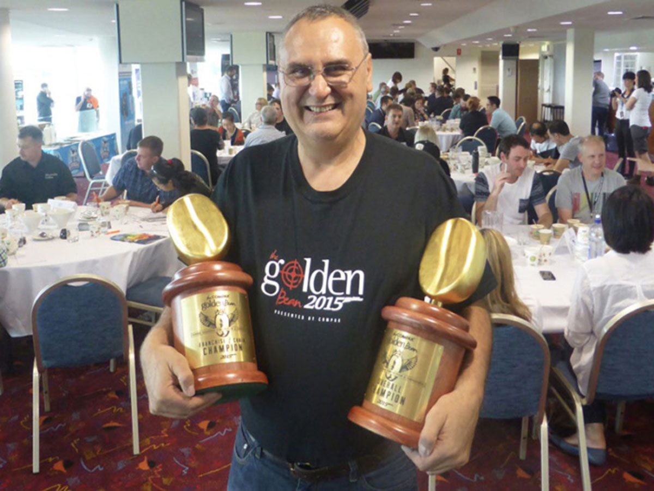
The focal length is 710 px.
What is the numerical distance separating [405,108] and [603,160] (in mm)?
6668

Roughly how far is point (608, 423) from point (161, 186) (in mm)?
3188

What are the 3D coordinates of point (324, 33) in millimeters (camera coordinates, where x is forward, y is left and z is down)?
(1154, 4, -344)

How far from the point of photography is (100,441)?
10.9 feet

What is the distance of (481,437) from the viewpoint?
3348mm

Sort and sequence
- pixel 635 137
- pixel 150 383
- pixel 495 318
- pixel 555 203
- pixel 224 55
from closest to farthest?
pixel 150 383, pixel 495 318, pixel 555 203, pixel 635 137, pixel 224 55

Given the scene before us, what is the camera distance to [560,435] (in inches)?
128

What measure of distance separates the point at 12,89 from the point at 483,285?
27.4 feet

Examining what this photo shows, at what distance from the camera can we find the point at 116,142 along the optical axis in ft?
47.6

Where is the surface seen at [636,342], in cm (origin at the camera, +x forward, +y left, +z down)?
(269, -117, 37)

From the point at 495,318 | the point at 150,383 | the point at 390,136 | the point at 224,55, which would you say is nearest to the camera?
the point at 150,383

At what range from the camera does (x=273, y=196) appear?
4.18ft

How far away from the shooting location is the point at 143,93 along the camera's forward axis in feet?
25.5

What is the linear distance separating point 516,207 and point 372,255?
385 cm

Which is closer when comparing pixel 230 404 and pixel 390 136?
pixel 230 404

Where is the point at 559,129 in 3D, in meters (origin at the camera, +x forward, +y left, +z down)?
(7.59, -2.48, -1.23)

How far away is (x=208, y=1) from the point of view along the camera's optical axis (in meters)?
8.19

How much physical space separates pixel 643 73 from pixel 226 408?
1012 centimetres

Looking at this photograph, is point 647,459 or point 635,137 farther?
point 635,137

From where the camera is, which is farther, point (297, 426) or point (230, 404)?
point (230, 404)

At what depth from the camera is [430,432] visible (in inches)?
38.1

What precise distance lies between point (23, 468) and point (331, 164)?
253 cm

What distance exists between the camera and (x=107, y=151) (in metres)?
13.5
